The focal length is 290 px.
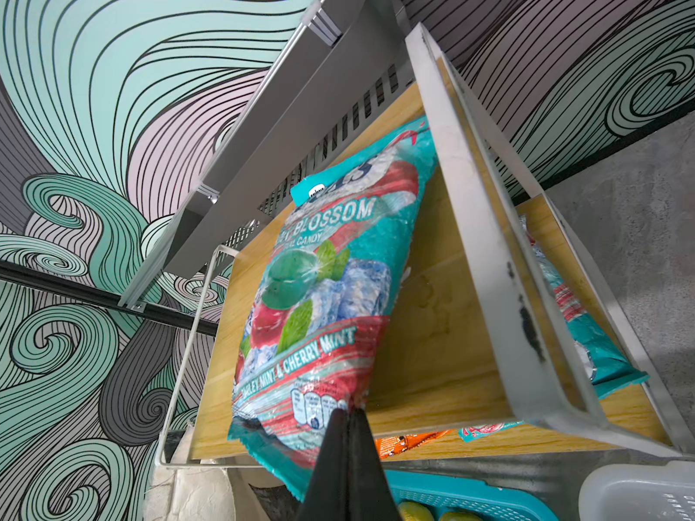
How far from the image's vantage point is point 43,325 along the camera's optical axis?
665 mm

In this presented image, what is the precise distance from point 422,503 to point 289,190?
40.9cm

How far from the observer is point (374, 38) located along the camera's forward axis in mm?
192

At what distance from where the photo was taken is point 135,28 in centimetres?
31.6

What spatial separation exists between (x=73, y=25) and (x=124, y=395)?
2.386ft

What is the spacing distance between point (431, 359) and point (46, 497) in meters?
0.874

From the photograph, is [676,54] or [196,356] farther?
[196,356]

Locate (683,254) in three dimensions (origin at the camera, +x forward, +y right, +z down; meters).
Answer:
(0.318, 0.362, -0.006)

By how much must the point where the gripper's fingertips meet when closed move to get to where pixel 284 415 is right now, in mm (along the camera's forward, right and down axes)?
(14, -21, 5)

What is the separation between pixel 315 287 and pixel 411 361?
0.164 feet

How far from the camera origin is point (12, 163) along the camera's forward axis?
453 mm

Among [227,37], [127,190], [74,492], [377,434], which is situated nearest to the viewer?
[377,434]

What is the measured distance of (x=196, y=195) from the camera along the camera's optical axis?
1.504ft

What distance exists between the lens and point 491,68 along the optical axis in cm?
35.5

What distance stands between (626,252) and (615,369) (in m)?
0.237

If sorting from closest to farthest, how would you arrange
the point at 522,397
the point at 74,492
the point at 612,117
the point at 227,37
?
the point at 522,397
the point at 227,37
the point at 612,117
the point at 74,492

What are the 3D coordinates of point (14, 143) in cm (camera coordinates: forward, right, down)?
(42.6, -49.2, -16.1)

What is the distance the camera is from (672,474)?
0.677 feet

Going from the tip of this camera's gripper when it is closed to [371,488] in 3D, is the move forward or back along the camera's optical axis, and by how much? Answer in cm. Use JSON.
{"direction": "back", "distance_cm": 3.2}

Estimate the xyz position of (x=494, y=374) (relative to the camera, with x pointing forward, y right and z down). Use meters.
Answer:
(0.099, 0.049, 0.036)

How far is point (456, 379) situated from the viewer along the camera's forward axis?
4.25 inches

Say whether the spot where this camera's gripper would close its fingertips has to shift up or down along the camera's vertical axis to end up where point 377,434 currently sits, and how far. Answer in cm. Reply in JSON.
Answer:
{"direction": "down", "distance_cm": 2.0}

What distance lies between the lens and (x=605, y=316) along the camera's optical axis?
218 millimetres

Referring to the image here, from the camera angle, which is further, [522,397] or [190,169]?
[190,169]

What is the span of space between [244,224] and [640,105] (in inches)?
20.77

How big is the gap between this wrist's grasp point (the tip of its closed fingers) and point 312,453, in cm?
1.7

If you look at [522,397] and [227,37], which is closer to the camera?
[522,397]
